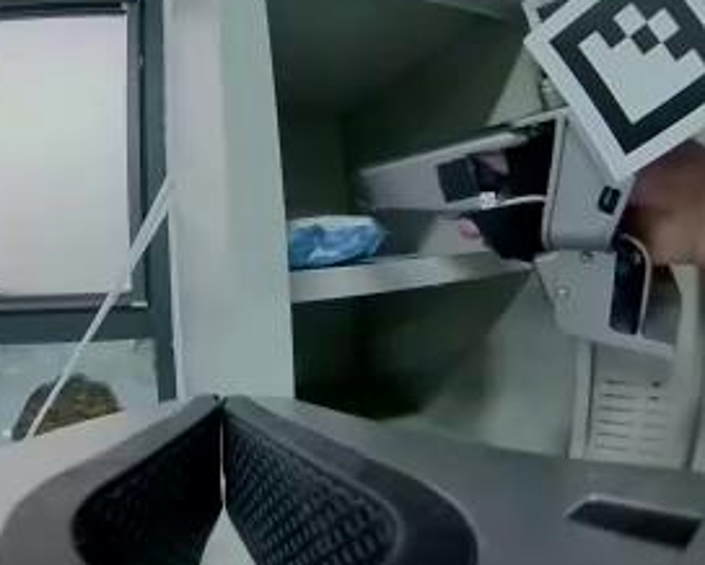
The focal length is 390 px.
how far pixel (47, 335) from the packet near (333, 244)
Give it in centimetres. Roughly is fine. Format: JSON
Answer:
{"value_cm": 74}
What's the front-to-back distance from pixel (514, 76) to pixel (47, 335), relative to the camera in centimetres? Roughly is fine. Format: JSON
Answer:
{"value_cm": 31}
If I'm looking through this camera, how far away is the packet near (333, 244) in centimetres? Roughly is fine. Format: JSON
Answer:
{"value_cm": 27}
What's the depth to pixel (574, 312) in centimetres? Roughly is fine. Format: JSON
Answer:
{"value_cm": 19}
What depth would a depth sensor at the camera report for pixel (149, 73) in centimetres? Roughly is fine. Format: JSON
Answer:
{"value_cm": 72}
